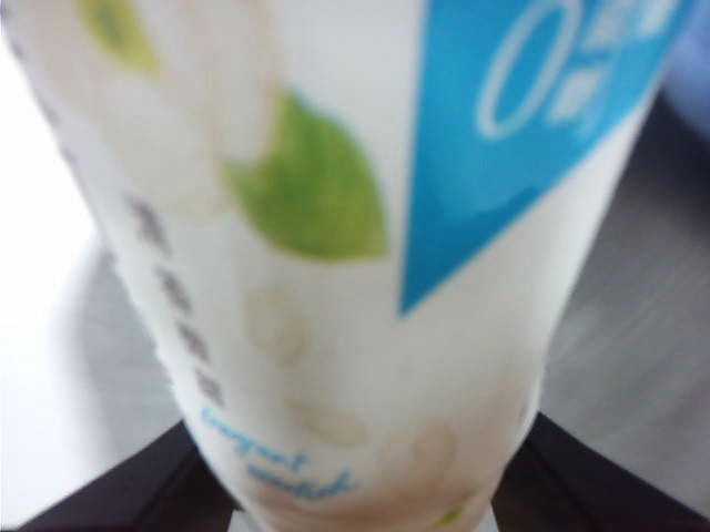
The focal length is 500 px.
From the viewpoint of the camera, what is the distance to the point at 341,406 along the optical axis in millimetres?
52

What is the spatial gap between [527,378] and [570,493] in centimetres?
1.9

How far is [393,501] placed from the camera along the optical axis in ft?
0.23

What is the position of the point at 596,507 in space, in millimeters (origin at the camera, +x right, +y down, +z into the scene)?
(32, 33, 70)

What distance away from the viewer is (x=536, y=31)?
3.6 centimetres

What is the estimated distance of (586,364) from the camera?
0.25 metres

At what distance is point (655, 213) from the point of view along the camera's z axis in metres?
0.23

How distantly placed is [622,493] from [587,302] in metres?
0.19

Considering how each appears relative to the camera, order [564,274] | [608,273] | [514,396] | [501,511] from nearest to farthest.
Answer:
[514,396] → [501,511] → [564,274] → [608,273]

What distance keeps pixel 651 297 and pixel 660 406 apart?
49 mm

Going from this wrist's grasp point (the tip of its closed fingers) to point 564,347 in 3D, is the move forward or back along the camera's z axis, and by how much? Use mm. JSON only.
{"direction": "forward", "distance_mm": 134}

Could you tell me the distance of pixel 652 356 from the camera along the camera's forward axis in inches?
9.11

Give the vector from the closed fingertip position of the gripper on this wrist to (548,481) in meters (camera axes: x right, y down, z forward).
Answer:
(0.028, 0.004, -0.044)

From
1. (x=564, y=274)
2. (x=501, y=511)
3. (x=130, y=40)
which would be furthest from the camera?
(x=564, y=274)

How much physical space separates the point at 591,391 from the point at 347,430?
9.05 inches

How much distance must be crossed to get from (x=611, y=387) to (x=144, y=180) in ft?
0.83

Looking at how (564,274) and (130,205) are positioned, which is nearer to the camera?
(130,205)

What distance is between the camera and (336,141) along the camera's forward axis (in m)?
0.04

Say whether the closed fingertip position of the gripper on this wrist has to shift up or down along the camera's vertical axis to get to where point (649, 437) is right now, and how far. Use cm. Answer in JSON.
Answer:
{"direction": "down", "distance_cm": 4.8}

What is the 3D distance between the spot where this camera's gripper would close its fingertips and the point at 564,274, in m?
0.12

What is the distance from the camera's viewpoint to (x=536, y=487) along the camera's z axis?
8.3cm

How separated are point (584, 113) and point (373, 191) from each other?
0.02 metres

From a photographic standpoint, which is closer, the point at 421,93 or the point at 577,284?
the point at 421,93

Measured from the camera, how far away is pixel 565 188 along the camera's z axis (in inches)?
4.25

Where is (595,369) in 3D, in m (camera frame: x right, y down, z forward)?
(0.113, 0.050, 0.248)

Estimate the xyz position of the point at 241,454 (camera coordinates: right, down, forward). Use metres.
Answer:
(-0.016, 0.024, 0.065)
